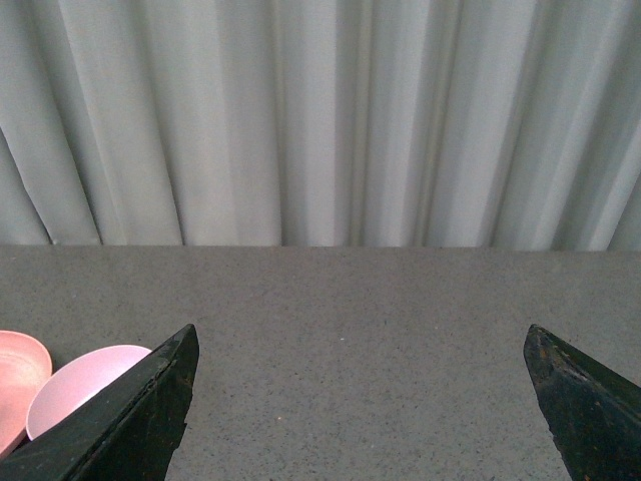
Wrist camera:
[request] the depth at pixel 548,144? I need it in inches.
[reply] Around 24.9in.
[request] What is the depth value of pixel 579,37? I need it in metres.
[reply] Roughly 0.549m from the viewpoint.
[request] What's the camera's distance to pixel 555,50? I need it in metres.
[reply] Estimated at 0.573m.
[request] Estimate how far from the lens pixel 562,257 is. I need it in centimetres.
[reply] I'd say 67.7cm.
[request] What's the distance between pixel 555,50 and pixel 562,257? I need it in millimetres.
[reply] Roughly 328mm.
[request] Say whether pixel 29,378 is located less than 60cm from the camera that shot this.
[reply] yep
